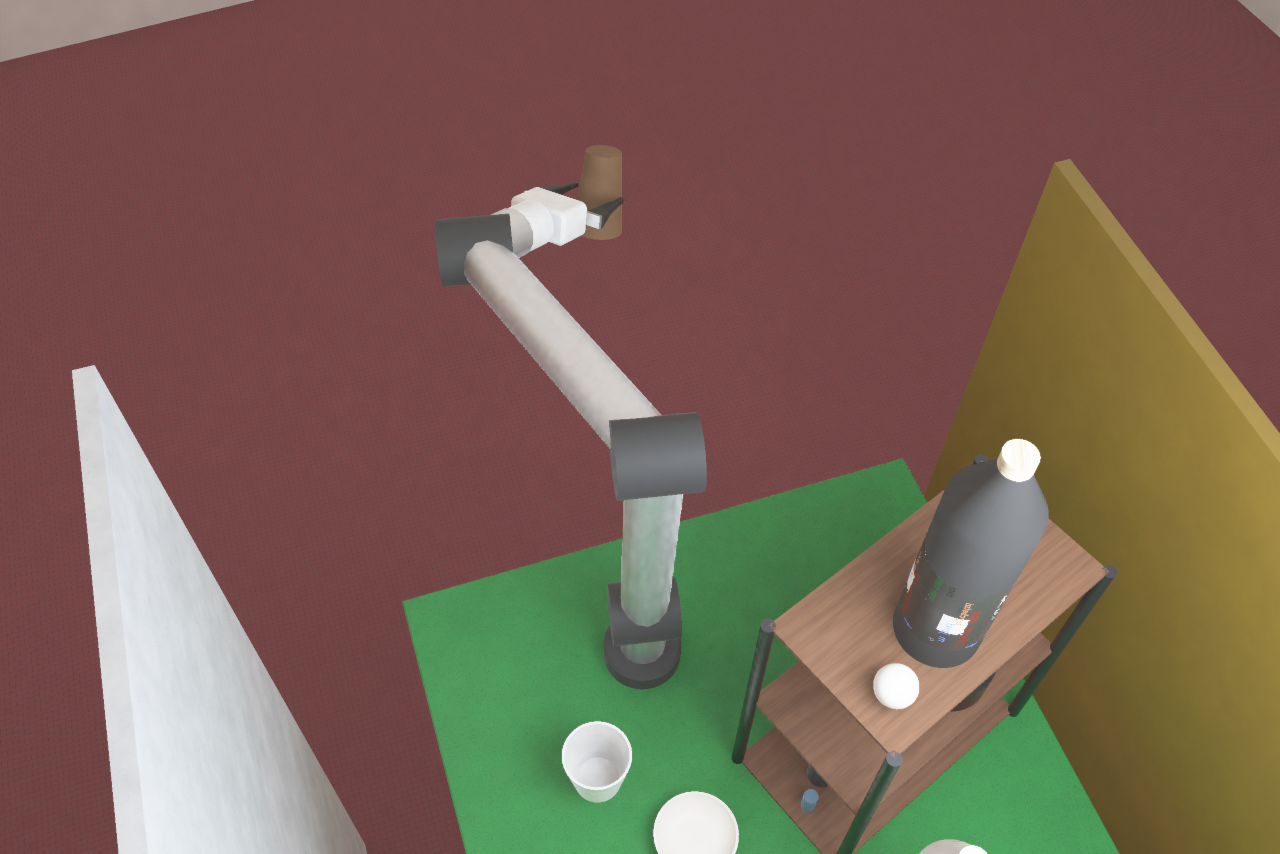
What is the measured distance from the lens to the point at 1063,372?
4.813 feet

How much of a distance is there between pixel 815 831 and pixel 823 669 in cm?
37.6

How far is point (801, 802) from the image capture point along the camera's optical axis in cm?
149.4

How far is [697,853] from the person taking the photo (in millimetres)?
1468

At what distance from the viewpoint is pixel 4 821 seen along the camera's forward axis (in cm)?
239.5

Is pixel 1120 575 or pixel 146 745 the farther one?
pixel 1120 575

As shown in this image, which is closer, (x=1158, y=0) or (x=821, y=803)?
(x=821, y=803)

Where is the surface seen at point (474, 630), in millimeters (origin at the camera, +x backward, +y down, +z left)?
(-1632, 269, 219)

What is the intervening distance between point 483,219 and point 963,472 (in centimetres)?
62.1

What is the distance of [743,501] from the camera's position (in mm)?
2839

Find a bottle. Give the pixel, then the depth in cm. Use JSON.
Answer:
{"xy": [971, 556], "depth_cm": 103.5}

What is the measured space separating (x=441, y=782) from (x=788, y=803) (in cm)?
113.9

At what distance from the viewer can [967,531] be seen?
1.020 meters

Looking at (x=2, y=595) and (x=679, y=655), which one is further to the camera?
(x=2, y=595)

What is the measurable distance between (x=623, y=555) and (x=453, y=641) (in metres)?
0.383

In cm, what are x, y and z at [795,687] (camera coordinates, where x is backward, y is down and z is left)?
(-139.1, 29.3, -17.5)

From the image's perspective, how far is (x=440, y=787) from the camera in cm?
244.8

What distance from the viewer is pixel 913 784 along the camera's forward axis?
1518mm
